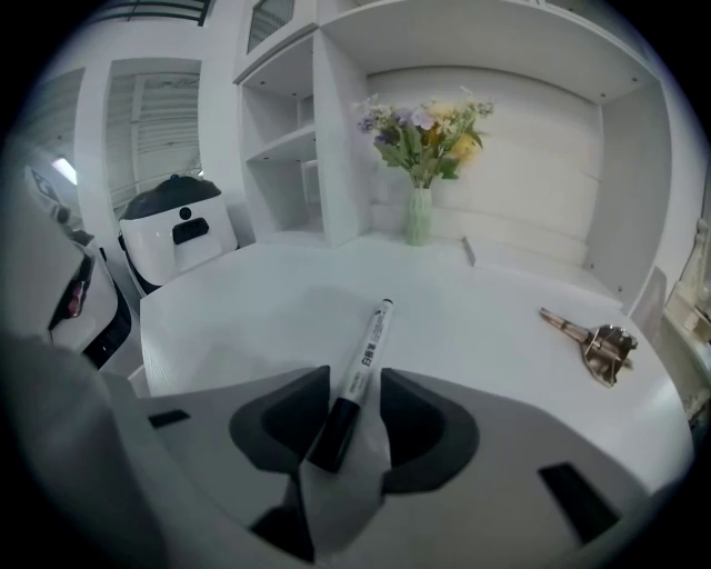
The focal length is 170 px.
### Could you estimate how far the black cap at (332,428) is from the camera? No need to be exact.
roughly 87 mm

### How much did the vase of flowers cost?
Can't tell from the photo.

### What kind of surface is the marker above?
It is above a smooth white desk or tabletop.

### Camera-to-spot at pixel (304,409) range? No need to be exact.
roughly 75 mm

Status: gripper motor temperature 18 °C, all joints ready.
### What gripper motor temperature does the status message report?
18 °C

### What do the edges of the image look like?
The corners are dark and the view is curved, as with a fisheye lens.

